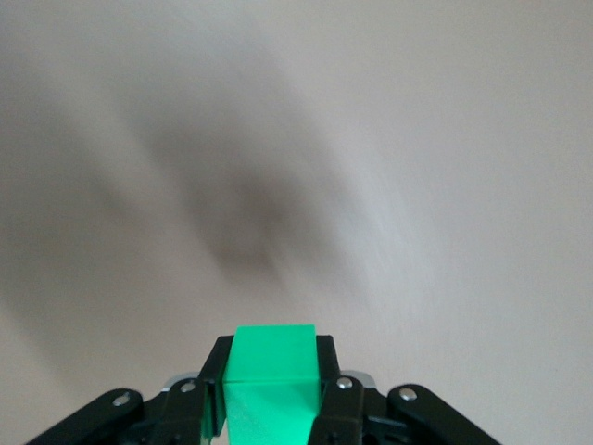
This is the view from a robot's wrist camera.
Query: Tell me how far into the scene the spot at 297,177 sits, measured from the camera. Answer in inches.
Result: 10.0 inches
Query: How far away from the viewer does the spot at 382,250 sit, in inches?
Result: 10.1 inches
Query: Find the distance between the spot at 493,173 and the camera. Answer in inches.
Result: 9.7 inches
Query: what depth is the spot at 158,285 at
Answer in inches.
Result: 10.5 inches
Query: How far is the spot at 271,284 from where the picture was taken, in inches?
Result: 10.3 inches
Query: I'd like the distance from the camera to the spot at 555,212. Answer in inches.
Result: 9.7 inches
